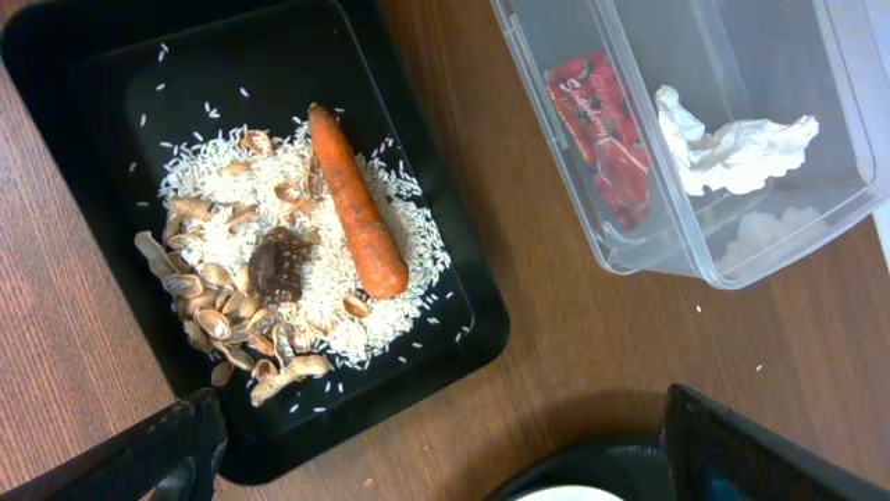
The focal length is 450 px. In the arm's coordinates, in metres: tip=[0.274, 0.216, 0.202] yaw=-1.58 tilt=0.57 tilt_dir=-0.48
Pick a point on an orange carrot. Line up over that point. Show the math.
Orange carrot: at (359, 202)
Where the gripper would land: (356, 317)
Gap right in the image ≈ -0.002 m
Gap up in the image ≈ 0.071 m
Image right, in the arm's axes = (cos(yaw), sin(yaw)) = (cos(-1.58), sin(-1.58)) = (-0.009, -1.000)
Image up, in the arm's axes = (-sin(yaw), cos(yaw)) = (1.000, -0.009)
Move = gap right × image right + gap up × image up = -0.002 × (-0.009, -1.000) + 0.071 × (1.000, -0.009) = (0.071, 0.001) m
Goal = tip + move = (0.274, 0.216) + (0.071, 0.001) = (0.345, 0.217) m
Distance to move = √(0.071² + 0.001²) = 0.071 m
Lined up before the move (within 0.02 m)? 0.071 ≥ 0.02, so no
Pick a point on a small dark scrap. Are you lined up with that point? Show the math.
Small dark scrap: at (278, 265)
Where the gripper would land: (356, 317)
Gap right in the image ≈ -0.047 m
Gap up in the image ≈ 0.033 m
Image right, in the arm's axes = (cos(yaw), sin(yaw)) = (cos(-1.58), sin(-1.58)) = (-0.009, -1.000)
Image up, in the arm's axes = (-sin(yaw), cos(yaw)) = (1.000, -0.009)
Move = gap right × image right + gap up × image up = -0.047 × (-0.009, -1.000) + 0.033 × (1.000, -0.009) = (0.033, 0.047) m
Goal = tip + move = (0.274, 0.216) + (0.033, 0.047) = (0.307, 0.263) m
Distance to move = √(0.033² + 0.047²) = 0.057 m
Lined up (within 0.02 m)? 0.057 ≥ 0.02, so no
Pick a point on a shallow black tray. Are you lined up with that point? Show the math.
Shallow black tray: at (481, 309)
Where the gripper would land: (356, 317)
Gap right in the image ≈ 0.086 m
Gap up in the image ≈ 0.004 m
Image right, in the arm's axes = (cos(yaw), sin(yaw)) = (cos(-1.58), sin(-1.58)) = (-0.009, -1.000)
Image up, in the arm's axes = (-sin(yaw), cos(yaw)) = (1.000, -0.009)
Move = gap right × image right + gap up × image up = 0.086 × (-0.009, -1.000) + 0.004 × (1.000, -0.009) = (0.003, -0.086) m
Goal = tip + move = (0.274, 0.216) + (0.003, -0.086) = (0.277, 0.130) m
Distance to move = √(0.003² + (-0.086)²) = 0.086 m
Lined up (within 0.02 m)? 0.086 ≥ 0.02, so no
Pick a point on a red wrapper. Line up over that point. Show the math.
Red wrapper: at (598, 132)
Where the gripper would land: (356, 317)
Gap right in the image ≈ 0.171 m
Gap up in the image ≈ 0.134 m
Image right, in the arm's axes = (cos(yaw), sin(yaw)) = (cos(-1.58), sin(-1.58)) = (-0.009, -1.000)
Image up, in the arm's axes = (-sin(yaw), cos(yaw)) = (1.000, -0.009)
Move = gap right × image right + gap up × image up = 0.171 × (-0.009, -1.000) + 0.134 × (1.000, -0.009) = (0.132, -0.172) m
Goal = tip + move = (0.274, 0.216) + (0.132, -0.172) = (0.406, 0.044) m
Distance to move = √(0.132² + (-0.172)²) = 0.217 m
Lined up before the move (within 0.02 m)? 0.217 ≥ 0.02, so no
